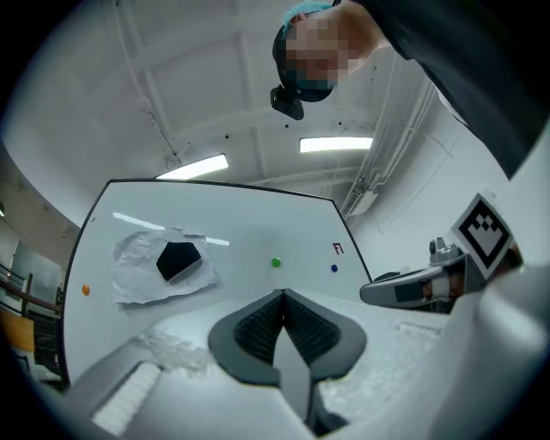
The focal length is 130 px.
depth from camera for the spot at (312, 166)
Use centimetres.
275.1
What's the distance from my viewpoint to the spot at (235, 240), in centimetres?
40.6
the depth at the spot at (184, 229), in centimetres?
34.9
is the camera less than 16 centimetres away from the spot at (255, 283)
Nope
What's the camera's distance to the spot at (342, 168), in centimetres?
277.2
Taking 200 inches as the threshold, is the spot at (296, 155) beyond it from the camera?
Nope
